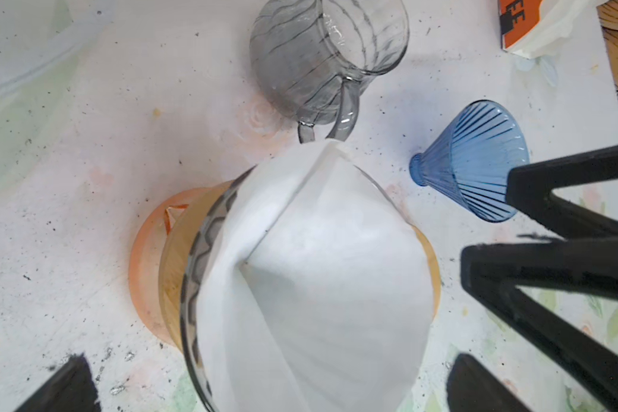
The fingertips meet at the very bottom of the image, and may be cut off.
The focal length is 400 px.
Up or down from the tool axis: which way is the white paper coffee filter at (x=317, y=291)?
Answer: down
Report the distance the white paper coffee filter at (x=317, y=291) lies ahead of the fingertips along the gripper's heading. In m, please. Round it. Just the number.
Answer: 0.09
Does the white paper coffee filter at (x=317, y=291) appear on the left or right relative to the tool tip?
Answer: right
